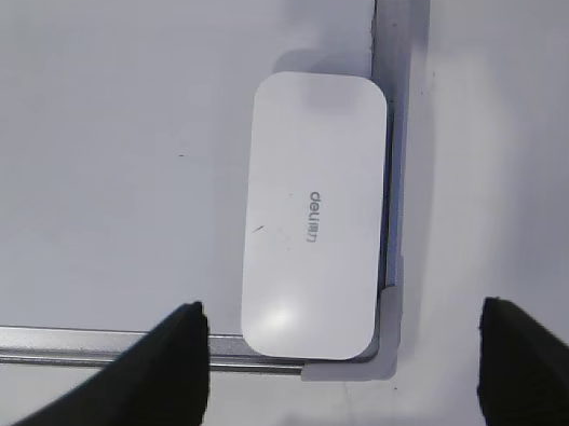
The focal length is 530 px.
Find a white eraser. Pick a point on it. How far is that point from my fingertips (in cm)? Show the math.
Where the fingertips would meet: pixel (342, 333), depth ≈ 12.1 cm
White eraser: pixel (315, 196), depth ≈ 23.9 cm
Forward = object depth − fingertip depth = 23.9 − 12.1 = 11.8 cm
Right of the fingertips ≈ -1.3 cm
Down from the fingertips ≈ -3.7 cm
Straight-line distance = √(forward² + right² + down²) = √(11.8² + (-1.3)² + (-3.7)²) = 12.4 cm
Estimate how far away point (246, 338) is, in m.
0.245
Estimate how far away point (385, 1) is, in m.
0.271
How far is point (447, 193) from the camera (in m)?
0.285
